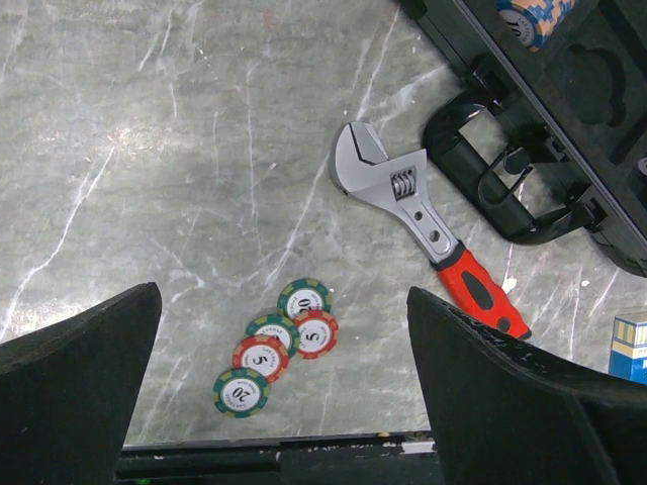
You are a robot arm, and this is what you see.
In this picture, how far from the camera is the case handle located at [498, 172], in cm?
33.2 centimetres

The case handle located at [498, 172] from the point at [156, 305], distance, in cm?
27.6 centimetres

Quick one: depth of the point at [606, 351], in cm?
41.4 centimetres

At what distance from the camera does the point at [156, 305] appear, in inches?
5.7 inches

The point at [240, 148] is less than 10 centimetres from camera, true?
no

